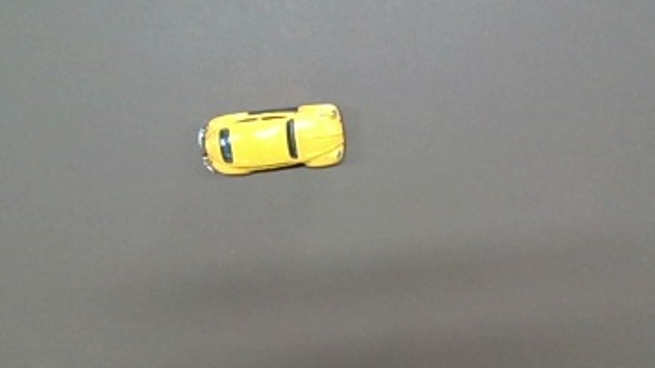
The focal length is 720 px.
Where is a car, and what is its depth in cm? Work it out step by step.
Pixel: (243, 143)
Opposite edges: (200, 146), (342, 133)
Size in the image = √((342 − 200)² + (146 − 133)²) = 143 px
True size ≈ 10.8 cm
Distance from the camera = focal length × true size / size in the image = 720 × 10.8 / 143 = 54.4 cm
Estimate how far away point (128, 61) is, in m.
0.547
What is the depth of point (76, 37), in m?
0.542
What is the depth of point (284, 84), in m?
0.554
